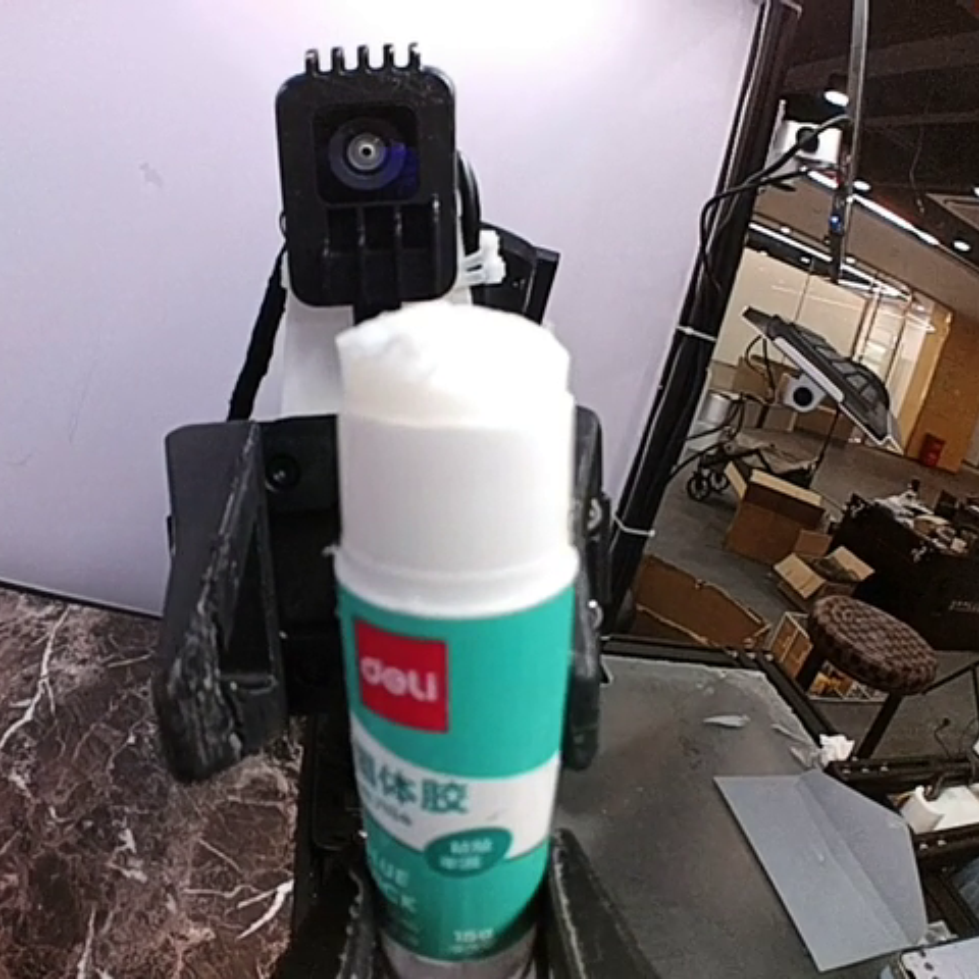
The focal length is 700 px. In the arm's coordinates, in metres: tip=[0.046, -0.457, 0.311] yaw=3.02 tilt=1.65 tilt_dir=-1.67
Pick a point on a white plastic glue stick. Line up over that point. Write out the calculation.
White plastic glue stick: at (457, 559)
Spot straight below the gripper: below the picture
Offset right in the picture ≈ -0.014 m
Offset up in the picture ≈ -0.019 m, ignoring height (the point only appears above the landing spot because of the viewpoint)
Picture right, in the arm's axes = (cos(yaw), sin(yaw)) = (cos(3.02), sin(3.02)) = (-0.993, 0.121)
Picture up, in the arm's axes = (-sin(yaw), cos(yaw)) = (-0.121, -0.993)
Move = offset right × picture right + offset up × picture up = -0.014 × (-0.993, 0.121) + (-0.019) × (-0.121, -0.993) = (0.016, 0.017) m
Target = tip + move = (0.046, -0.457) + (0.016, 0.017) = (0.062, -0.440) m
Length of the move = √(0.016² + 0.017²) = 0.023 m
Lined up to begin with (within 0.02 m)? 0.023 ≥ 0.02, so no
